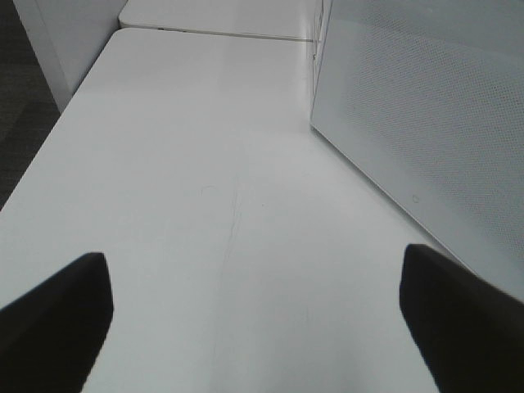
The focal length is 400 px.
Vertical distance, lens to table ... 14 inches
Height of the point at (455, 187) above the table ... 3 inches
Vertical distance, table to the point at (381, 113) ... 4 inches
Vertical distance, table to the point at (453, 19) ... 9 inches
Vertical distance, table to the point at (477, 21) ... 9 inches
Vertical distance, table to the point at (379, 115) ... 4 inches
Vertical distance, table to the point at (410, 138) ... 4 inches
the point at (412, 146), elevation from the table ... 4 inches
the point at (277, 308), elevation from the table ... 0 inches
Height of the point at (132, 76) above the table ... 0 inches
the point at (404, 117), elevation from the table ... 4 inches
